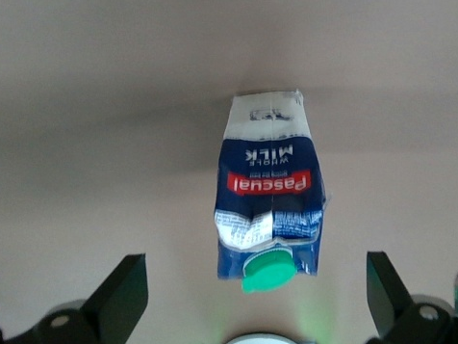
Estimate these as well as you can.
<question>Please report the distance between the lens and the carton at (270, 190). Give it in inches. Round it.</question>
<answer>Approx. 9 inches.</answer>
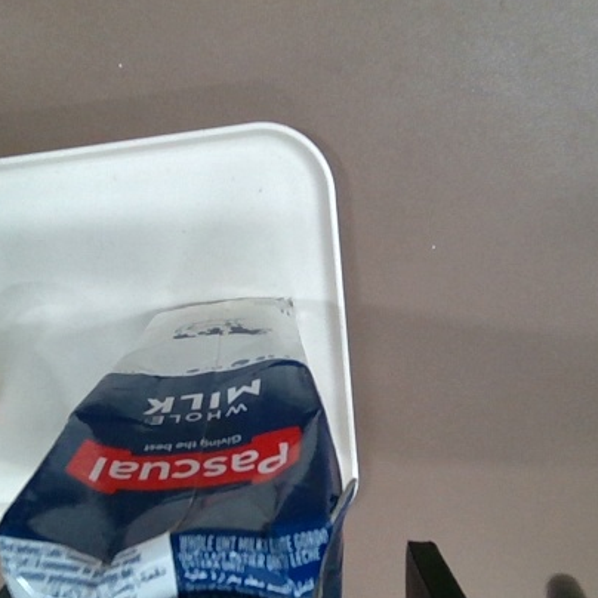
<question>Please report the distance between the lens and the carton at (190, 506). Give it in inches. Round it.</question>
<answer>Approx. 4 inches.</answer>
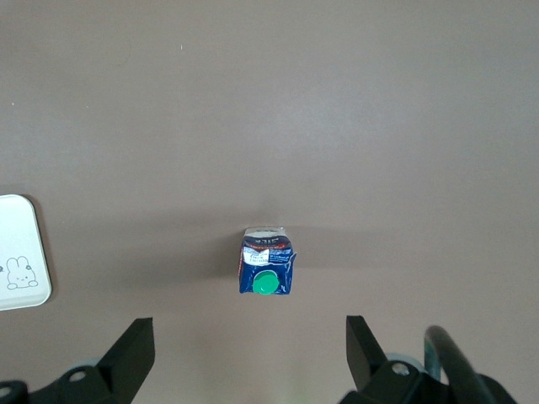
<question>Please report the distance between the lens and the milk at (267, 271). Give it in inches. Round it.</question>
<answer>Approx. 17 inches.</answer>
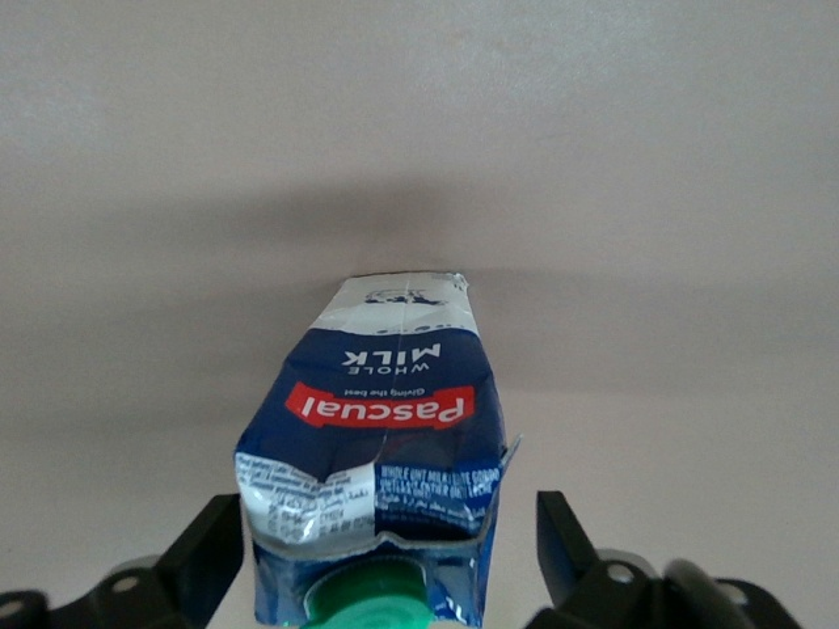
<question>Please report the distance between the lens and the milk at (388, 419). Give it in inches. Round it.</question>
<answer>Approx. 6 inches.</answer>
